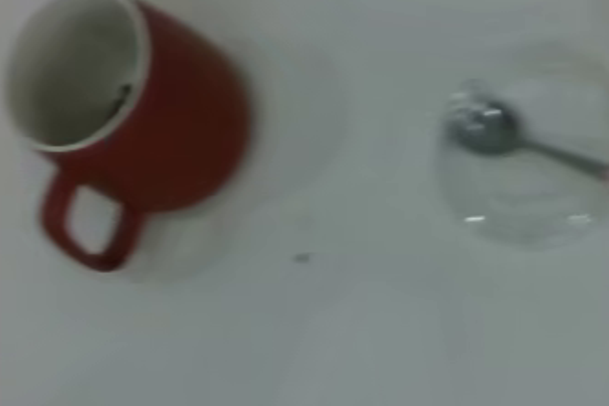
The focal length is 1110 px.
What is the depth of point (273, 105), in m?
0.548
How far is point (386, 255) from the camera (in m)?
0.506
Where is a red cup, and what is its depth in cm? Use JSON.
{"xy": [125, 147], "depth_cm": 48.0}
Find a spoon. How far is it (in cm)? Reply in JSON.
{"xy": [483, 127], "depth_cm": 49.9}
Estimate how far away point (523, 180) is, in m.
0.488
